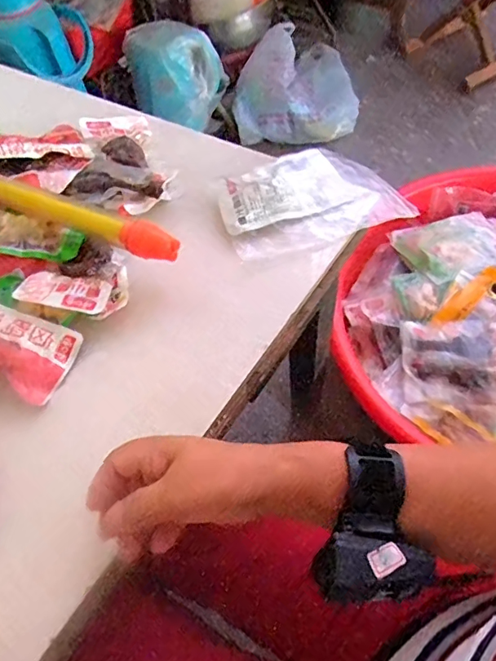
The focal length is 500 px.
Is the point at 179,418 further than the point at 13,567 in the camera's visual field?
Yes

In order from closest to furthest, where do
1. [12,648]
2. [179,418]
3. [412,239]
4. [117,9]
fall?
[12,648] < [179,418] < [412,239] < [117,9]

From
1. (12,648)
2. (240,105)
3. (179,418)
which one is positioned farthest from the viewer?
(240,105)

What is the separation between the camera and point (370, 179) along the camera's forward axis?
1.754 feet

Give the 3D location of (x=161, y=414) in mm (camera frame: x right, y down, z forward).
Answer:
(-72, 71, 420)

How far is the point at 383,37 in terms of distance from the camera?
4.785ft

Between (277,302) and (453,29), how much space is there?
125.4 cm

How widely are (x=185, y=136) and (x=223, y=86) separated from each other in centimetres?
67.6

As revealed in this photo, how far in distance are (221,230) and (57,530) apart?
30.6 cm

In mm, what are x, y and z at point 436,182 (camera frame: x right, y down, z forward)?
(350, -275, 928)

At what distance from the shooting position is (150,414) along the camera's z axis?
1.381ft

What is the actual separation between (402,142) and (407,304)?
27.25 inches

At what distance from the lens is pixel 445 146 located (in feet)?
4.116

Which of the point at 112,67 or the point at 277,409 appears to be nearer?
the point at 277,409

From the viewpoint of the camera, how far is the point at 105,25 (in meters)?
1.088

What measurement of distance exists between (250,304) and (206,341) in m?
0.053

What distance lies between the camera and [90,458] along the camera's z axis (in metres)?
0.398

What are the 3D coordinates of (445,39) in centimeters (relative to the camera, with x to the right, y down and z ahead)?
(53.3, -78.7, 135.4)

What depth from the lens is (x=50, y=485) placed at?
382 mm

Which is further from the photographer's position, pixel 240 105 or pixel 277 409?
pixel 240 105

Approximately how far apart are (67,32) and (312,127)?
58.3cm

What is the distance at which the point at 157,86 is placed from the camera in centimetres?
113.8

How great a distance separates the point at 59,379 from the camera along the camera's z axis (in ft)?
1.412
